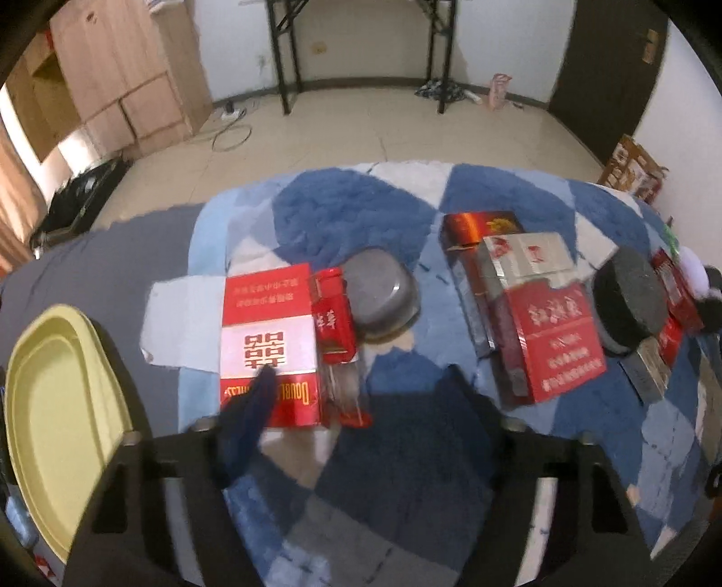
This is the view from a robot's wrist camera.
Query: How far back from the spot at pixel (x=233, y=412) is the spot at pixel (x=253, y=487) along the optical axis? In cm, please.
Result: The spot at pixel (x=253, y=487) sits 4.3cm further back.
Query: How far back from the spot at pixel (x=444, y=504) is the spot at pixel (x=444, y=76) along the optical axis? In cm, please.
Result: The spot at pixel (x=444, y=76) sits 89.4cm further back.
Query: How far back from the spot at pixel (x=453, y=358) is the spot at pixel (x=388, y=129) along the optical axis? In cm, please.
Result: The spot at pixel (x=388, y=129) sits 97.5cm further back.
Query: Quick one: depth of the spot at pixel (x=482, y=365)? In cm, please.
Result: Approximately 14.4cm.
